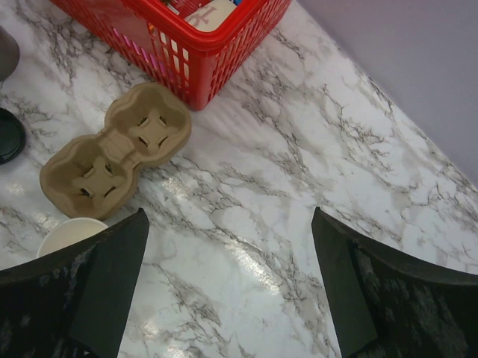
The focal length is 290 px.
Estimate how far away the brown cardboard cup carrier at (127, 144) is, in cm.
38.5
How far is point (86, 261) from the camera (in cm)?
9.1
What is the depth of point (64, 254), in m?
0.091
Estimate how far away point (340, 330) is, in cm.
11.1
